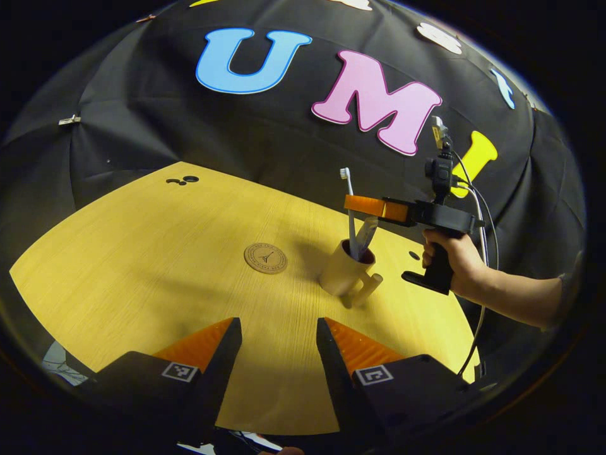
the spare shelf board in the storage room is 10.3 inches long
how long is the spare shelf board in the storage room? 10.3 inches
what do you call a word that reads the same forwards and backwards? a palindrome
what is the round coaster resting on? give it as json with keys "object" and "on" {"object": "round coaster", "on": "wooden table"}
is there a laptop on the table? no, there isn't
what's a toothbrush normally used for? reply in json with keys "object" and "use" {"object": "toothbrush", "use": "cleaning teeth"}
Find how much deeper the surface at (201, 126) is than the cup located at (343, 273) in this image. 17.9 cm
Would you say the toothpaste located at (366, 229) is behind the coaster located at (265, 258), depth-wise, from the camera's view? Nope
